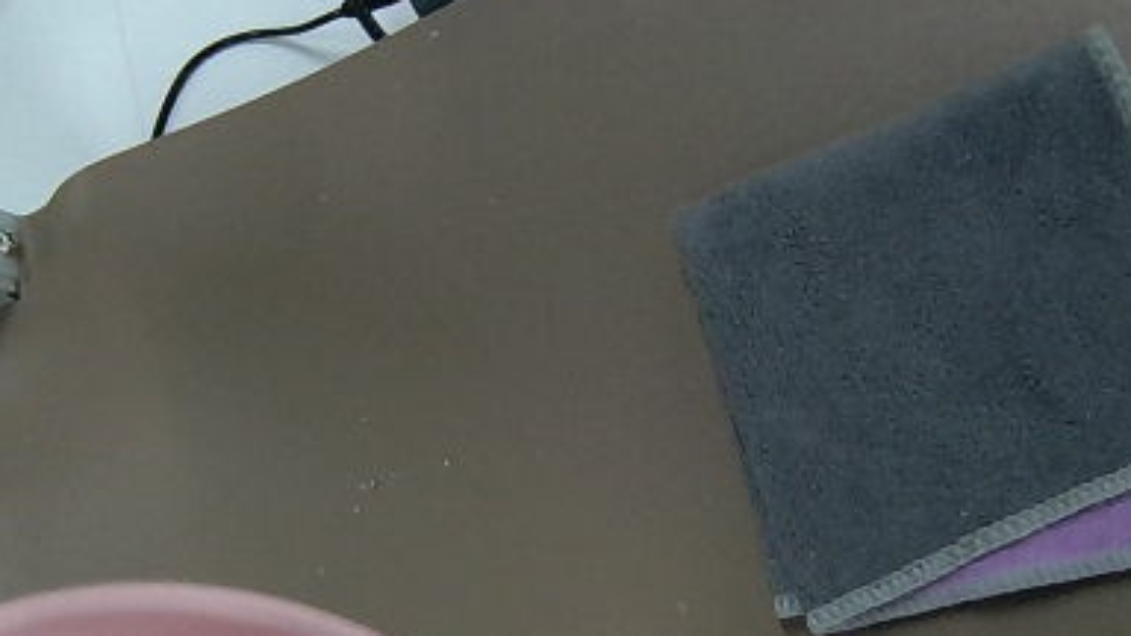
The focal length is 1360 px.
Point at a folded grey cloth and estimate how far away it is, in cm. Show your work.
Position in the image: (988, 322)
Endpoints: (949, 102), (1076, 580)
Size in the image = √((1076 - 949)² + (580 - 102)²) = 495 px
Actual size ≈ 12.4 cm
Depth = focal length · actual size / size in the image = 1360 · 12.4 / 495 = 34.1 cm
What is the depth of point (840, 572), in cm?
34.7
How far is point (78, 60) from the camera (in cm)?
62.1
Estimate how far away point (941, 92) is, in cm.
36.0
